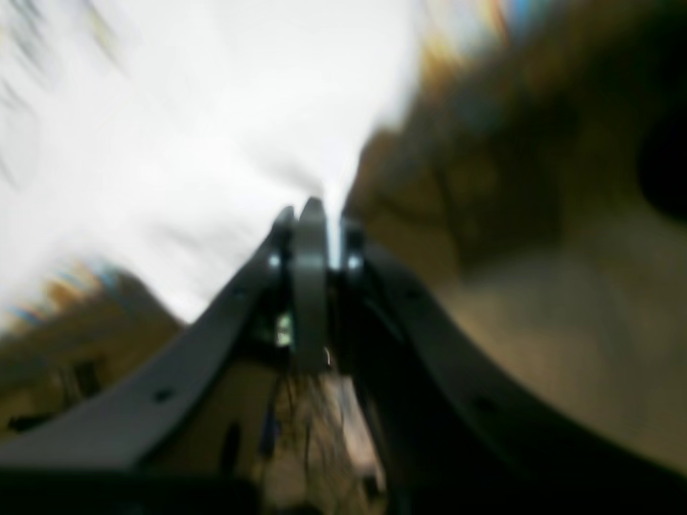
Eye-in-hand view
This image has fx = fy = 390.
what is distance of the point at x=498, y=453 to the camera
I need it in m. 0.048
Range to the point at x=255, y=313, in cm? 8.0
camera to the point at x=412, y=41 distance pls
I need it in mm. 177
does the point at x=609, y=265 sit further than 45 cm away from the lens yes
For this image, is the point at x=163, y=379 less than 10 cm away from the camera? yes
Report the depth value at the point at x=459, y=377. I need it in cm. 6.2
